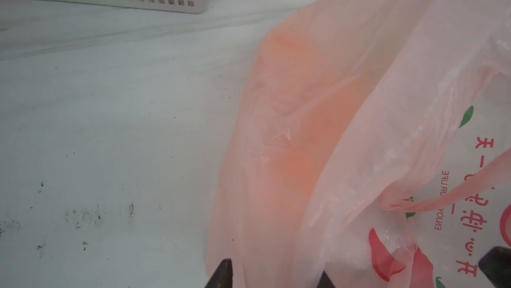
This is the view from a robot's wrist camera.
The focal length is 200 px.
Check the wrist cam and decide if the hand goes up or down to aim at the white basket near x=179, y=0.
Answer:
up
How far ahead of the fingertips, in the direction they point, is the white basket near x=179, y=0, in cm? Digits only.
Answer:
22.1
Where does the white basket near x=179, y=0 sit laterally compared with the fingertips, in cm?
Answer:
10.5 left
